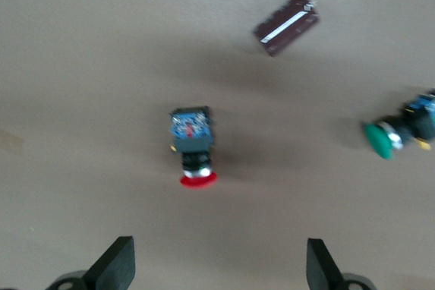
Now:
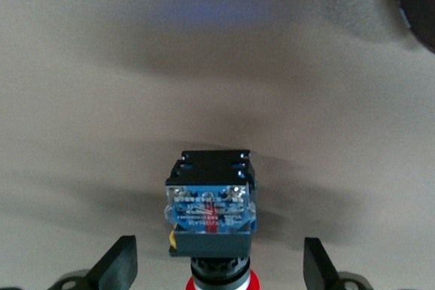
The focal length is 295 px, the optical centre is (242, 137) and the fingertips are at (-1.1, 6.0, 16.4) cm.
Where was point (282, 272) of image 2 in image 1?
[234, 174]
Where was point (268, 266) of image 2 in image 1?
[226, 171]
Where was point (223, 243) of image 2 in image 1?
[194, 143]
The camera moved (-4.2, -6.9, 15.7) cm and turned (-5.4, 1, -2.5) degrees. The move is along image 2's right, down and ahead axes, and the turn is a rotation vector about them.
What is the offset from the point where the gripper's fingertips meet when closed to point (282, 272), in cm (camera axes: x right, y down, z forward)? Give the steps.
Same point in image 1: (234, 174)
Lens distortion: small
With the camera's turn undone = (234, 174) rotated by (5.4, -1, 2.5) degrees = (228, 146)
Disparity in y = 146 − 272 = -126 px
Pixels from centre = 146 − 137 = 9 px
Depth = (focal length × move down − pixels from centre × move ahead) / disparity = (295 × (-6.9) − 9 × 15.7) / (-126) = (-2035.5 − 141.3) / (-126) = -2176.8 / (-126) = 17.3 cm
Right of the camera = (x − centre x) × depth / focal length = (282 − 242) × 17.3 / 295 = 2.3 cm
Down from the camera = (y − centre y) × depth / focal length = (272 − 137) × 17.3 / 295 = 7.9 cm
Offset = (right, down, depth) − fingertips = (2.3, 7.9, 17.3) − (-1.1, 6.0, 16.4) = (3.4, 1.9, 0.9) cm
Between the fingers? no
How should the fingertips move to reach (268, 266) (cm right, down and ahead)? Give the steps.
Same point in image 1: (226, 171)
Lens distortion: small
With the camera's turn undone = (226, 171) rotated by (5.4, -1, 2.5) degrees = (220, 142)
Disparity in y = 142 − 266 = -124 px
Pixels from centre = 142 − 137 = 5 px
Depth = (focal length × move down − pixels from centre × move ahead) / disparity = (295 × (-6.9) − 5 × 15.7) / (-124) = (-2035.5 − 78.5) / (-124) = -2114 / (-124) = 17.0 cm
Right of the camera = (x − centre x) × depth / focal length = (268 − 242) × 17.0 / 295 = 1.5 cm
Down from the camera = (y − centre y) × depth / focal length = (266 − 137) × 17.0 / 295 = 7.4 cm
Offset = (right, down, depth) − fingertips = (1.5, 7.4, 17.0) − (-1.1, 6.0, 16.4) = (2.6, 1.4, 0.6) cm
Between the fingers? maybe
